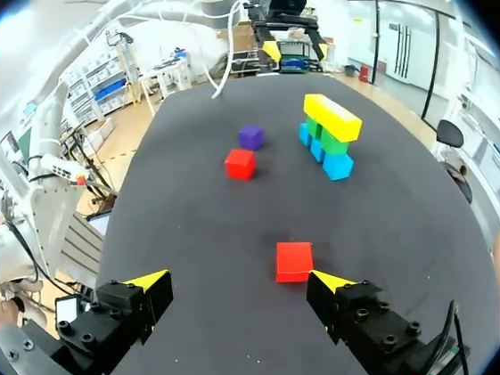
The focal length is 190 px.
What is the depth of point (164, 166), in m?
0.298
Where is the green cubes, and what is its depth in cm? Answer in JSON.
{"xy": [332, 141], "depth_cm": 21.3}
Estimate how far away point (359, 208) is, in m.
0.208
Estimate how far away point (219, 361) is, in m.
0.125
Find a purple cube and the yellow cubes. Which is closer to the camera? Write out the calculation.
Purple cube: at (250, 137), depth ~ 27.7 cm
Yellow cubes: at (331, 115), depth ~ 19.7 cm
Depths: 19.7 < 27.7
Closer: yellow cubes
